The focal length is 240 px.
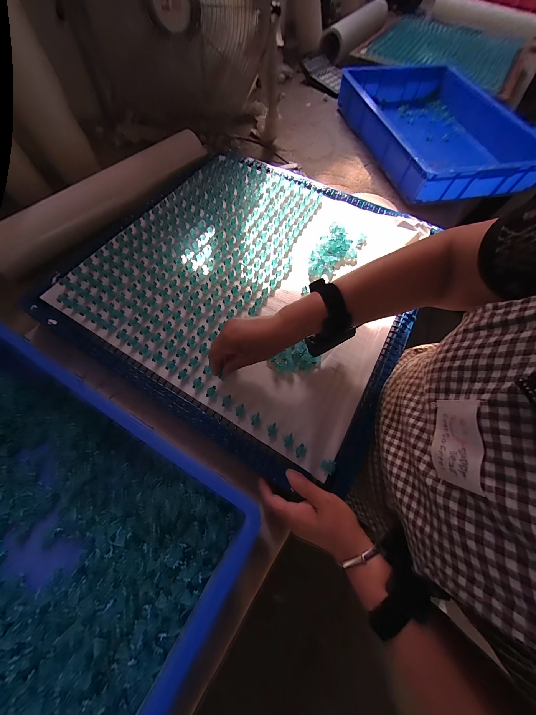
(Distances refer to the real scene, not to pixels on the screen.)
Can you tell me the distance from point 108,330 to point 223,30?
0.87 metres

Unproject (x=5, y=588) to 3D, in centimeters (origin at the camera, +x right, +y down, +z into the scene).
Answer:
(-32.0, 28.1, 28.6)

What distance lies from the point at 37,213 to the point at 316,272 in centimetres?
57.2

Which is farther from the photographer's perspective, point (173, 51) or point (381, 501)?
point (173, 51)

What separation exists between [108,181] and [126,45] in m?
0.53

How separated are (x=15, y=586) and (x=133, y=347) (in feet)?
1.06

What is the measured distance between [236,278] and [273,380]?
0.22 m

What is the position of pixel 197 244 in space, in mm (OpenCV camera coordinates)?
(-145, -232, 481)

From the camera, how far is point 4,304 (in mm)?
458

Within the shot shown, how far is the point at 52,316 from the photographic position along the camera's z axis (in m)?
0.39

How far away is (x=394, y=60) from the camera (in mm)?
1058

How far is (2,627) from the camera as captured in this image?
10.55 inches

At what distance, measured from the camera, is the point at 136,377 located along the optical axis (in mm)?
359

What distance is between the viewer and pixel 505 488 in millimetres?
156

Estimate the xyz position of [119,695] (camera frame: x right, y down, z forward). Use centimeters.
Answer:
(-15.6, 35.2, 24.9)

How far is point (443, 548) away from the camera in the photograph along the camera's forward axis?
0.18 meters

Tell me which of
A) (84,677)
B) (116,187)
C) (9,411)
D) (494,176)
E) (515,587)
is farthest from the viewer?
(494,176)

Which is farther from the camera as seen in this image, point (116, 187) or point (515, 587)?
point (116, 187)

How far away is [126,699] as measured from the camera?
24.8 centimetres

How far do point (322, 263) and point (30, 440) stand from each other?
576 millimetres

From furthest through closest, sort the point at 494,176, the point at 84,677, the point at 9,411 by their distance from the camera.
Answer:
1. the point at 494,176
2. the point at 9,411
3. the point at 84,677

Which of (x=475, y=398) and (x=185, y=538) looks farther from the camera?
(x=185, y=538)

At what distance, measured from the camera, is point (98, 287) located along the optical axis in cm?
41.4
